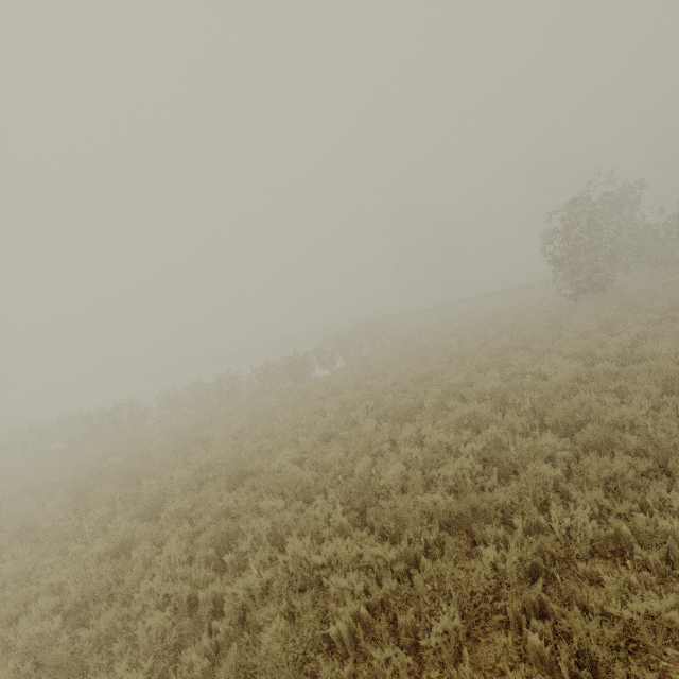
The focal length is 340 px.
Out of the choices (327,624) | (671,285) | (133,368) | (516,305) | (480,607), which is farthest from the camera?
(133,368)

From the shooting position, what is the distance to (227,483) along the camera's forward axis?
8586 mm

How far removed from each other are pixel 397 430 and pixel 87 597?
645cm

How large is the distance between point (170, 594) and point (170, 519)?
2506mm

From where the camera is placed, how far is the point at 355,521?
588 centimetres

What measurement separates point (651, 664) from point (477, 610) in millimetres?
1456

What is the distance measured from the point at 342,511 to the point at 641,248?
2514 centimetres

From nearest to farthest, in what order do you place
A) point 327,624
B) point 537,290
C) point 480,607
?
1. point 480,607
2. point 327,624
3. point 537,290

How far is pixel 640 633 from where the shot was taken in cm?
331

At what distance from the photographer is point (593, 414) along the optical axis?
6.64 meters

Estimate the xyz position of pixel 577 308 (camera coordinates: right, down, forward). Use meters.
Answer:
(12.03, -1.58, 17.14)

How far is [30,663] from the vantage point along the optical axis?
180 inches

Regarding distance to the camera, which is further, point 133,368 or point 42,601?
point 133,368

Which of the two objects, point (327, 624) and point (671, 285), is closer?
point (327, 624)

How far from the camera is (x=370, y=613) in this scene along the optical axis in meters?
4.17

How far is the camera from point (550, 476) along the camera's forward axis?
545 centimetres

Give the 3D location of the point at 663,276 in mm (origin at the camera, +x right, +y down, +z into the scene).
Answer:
(20048, -3905, 21000)

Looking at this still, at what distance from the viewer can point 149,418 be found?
2017cm

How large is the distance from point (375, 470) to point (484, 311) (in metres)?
20.7

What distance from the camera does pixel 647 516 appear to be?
4289 millimetres

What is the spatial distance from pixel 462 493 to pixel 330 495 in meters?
2.44

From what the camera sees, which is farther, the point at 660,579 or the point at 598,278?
the point at 598,278

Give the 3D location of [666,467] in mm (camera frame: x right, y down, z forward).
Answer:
(5125, 2002, 5316)
